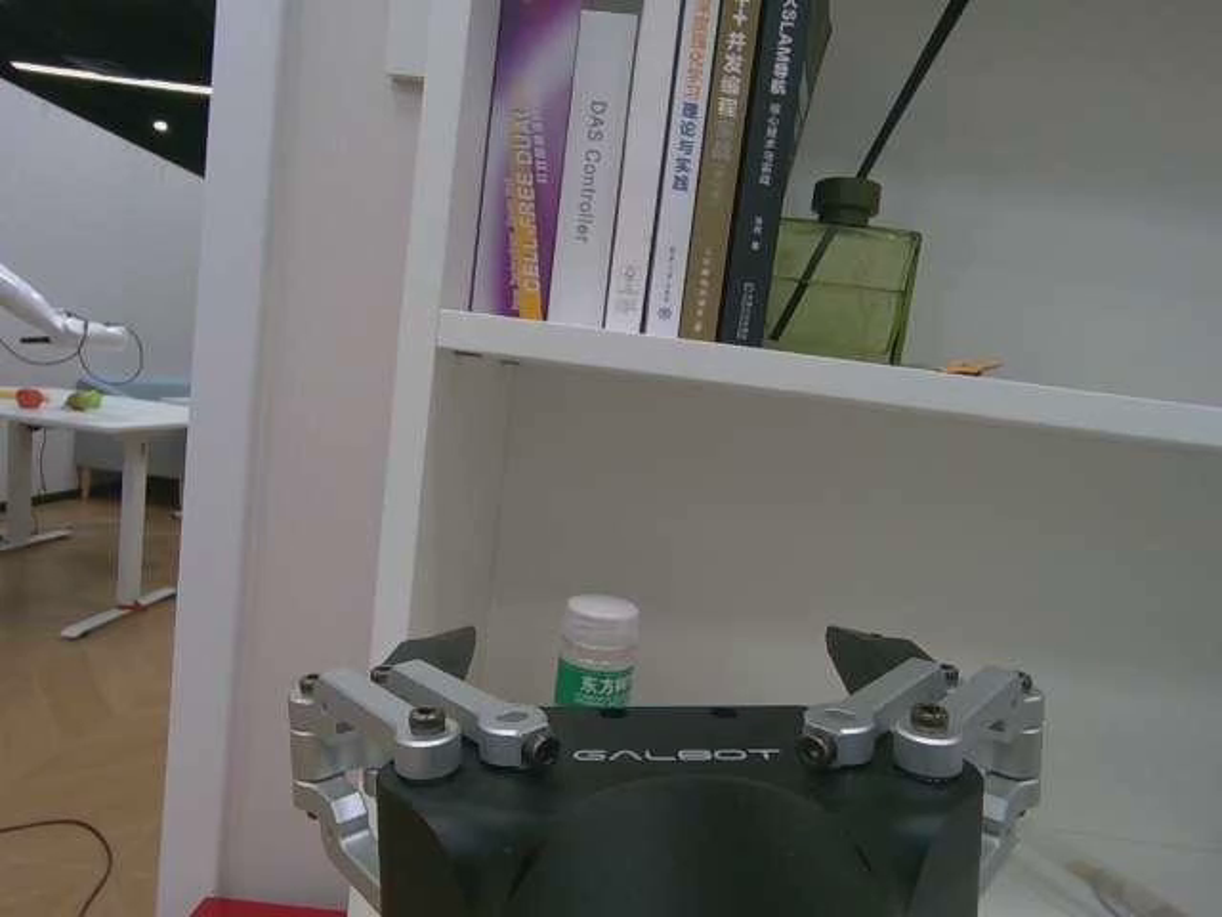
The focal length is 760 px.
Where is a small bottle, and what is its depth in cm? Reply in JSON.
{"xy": [600, 629], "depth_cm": 38.9}
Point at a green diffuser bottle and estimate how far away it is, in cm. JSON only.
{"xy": [846, 314], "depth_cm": 46.5}
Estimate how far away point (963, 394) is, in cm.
35.5
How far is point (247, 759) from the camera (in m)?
0.647
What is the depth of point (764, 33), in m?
0.388
